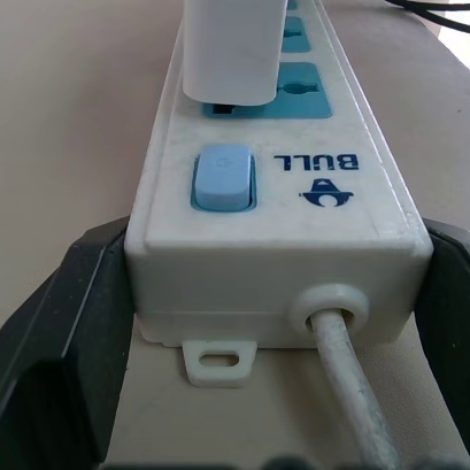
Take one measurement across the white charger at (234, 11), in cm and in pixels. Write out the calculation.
Physical size ≈ 2.1 cm
Edges: (184, 10), (285, 12)
Apparent size = √((285 − 184)² + (12 − 10)²) = 101 px
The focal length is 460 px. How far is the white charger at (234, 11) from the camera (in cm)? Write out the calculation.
Distance from the camera = focal length × physical size ÷ apparent size = 460 × 2.1 ÷ 101 = 9.6 cm
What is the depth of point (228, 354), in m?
0.100
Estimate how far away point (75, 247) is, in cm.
8.1
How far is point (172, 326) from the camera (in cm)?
9.6
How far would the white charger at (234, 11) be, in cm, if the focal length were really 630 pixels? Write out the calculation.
Distance from the camera = focal length × physical size ÷ apparent size = 630 × 2.1 ÷ 101 = 13.1 cm
